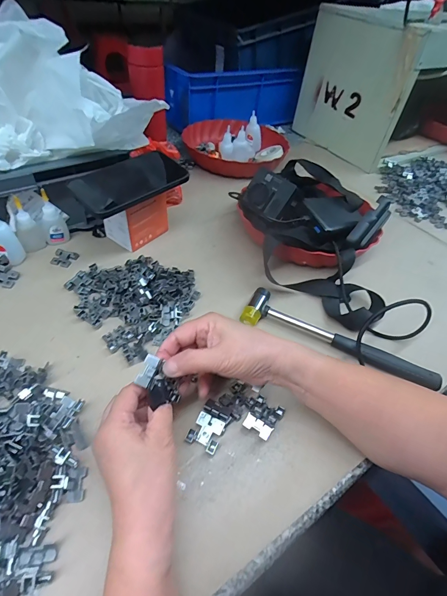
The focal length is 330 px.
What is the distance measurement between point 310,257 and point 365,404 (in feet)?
0.828

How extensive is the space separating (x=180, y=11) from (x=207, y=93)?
10.76 inches

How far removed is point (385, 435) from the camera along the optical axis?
0.305 m

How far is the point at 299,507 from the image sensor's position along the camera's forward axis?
0.297 metres

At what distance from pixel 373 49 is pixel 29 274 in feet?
2.828

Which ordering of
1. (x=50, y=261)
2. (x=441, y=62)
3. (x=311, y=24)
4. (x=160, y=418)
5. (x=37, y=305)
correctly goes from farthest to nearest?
(x=311, y=24)
(x=441, y=62)
(x=50, y=261)
(x=37, y=305)
(x=160, y=418)

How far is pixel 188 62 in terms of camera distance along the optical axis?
101.8cm

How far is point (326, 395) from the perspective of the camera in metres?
0.312

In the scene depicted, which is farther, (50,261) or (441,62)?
(441,62)

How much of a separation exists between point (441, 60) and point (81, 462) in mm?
992

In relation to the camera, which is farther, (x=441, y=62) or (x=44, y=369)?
(x=441, y=62)

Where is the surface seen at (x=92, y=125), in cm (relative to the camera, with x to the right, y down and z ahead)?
(-16.9, -22.3, 42.3)

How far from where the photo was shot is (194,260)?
559mm

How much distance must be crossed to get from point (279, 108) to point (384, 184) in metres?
0.403

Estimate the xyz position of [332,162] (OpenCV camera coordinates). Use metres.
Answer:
(0.295, -0.366, 0.884)

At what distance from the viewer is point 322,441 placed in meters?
0.341

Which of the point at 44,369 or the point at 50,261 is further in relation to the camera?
the point at 50,261

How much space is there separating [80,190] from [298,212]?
0.353m

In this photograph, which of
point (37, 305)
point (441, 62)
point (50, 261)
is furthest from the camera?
point (441, 62)

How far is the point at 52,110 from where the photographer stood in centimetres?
42.0

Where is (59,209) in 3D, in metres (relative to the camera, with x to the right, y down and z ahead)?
(-0.252, -0.135, 0.501)

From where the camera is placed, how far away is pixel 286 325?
1.440 ft

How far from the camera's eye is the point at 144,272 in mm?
457
